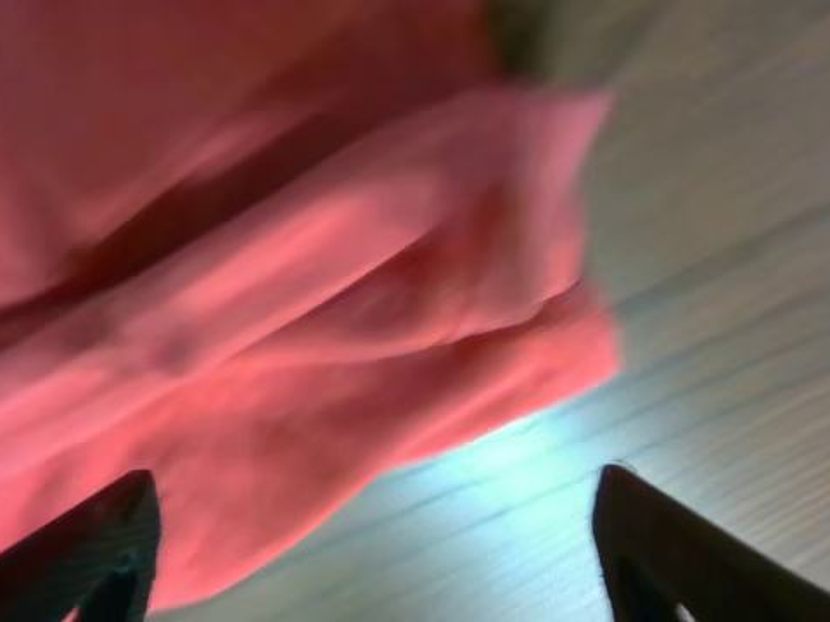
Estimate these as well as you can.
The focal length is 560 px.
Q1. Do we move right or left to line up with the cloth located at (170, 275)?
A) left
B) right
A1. A

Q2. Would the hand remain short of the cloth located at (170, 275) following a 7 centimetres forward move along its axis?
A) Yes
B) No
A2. B

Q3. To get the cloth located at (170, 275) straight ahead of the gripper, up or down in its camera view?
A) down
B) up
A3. B

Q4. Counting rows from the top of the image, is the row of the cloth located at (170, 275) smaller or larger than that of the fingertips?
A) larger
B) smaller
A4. B

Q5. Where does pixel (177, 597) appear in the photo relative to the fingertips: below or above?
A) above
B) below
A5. B

